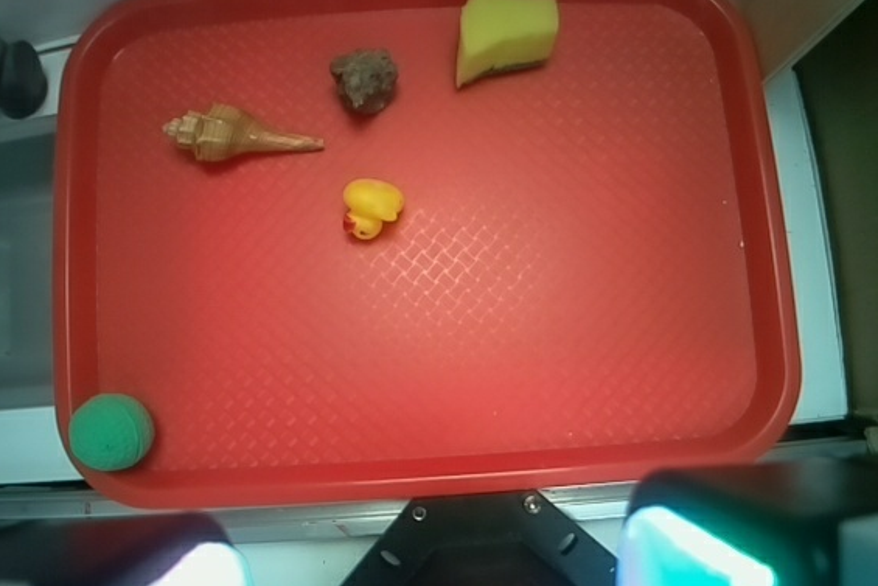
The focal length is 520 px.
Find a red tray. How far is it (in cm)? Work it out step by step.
Pixel: (748, 296)
Edges: (54, 254), (782, 216)
Apparent span = sqrt((782 - 54)^2 + (254 - 216)^2) = 729 px
True span ≈ 40.9 cm
Depth = focal length * true span / apparent span = 520 * 40.9 / 729 = 29.2 cm
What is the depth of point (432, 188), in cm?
28.9
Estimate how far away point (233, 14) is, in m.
0.291
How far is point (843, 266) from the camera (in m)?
0.295
